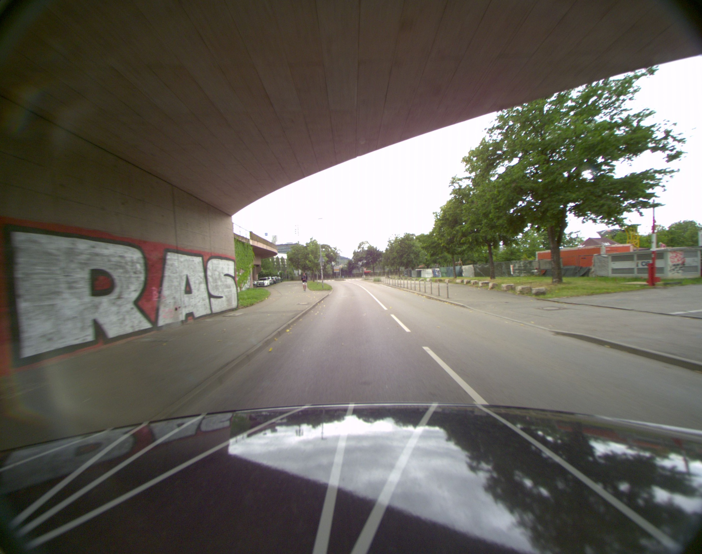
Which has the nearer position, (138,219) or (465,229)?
(138,219)

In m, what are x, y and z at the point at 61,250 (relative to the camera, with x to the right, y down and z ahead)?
(-5.57, -0.56, 4.72)

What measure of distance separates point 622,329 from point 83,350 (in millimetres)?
12070

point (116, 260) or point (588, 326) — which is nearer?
point (116, 260)

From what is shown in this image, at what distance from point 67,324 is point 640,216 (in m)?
19.9

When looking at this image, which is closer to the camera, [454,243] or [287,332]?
[287,332]

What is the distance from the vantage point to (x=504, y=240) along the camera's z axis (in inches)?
853

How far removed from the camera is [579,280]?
16.3 metres

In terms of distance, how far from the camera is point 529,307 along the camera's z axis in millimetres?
9953

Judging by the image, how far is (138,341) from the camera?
625cm

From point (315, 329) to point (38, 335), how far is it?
5.69 metres

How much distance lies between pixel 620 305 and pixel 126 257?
15274mm

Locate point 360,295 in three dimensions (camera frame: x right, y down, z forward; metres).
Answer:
(0.64, 1.27, 19.53)

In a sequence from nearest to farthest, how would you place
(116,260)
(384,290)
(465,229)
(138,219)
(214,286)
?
(116,260) → (138,219) → (214,286) → (465,229) → (384,290)

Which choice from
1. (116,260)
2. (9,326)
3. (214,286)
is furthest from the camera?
(214,286)

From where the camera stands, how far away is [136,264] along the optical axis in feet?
20.8

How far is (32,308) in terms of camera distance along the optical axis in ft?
14.0

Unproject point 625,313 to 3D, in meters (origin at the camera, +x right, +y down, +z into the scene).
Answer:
(8.43, 1.03, 7.62)

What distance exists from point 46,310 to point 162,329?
9.14ft

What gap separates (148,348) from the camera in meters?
5.88

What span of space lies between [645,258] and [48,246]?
24.5m

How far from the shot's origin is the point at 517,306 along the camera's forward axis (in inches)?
411

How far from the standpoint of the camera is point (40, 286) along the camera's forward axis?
4.39 m
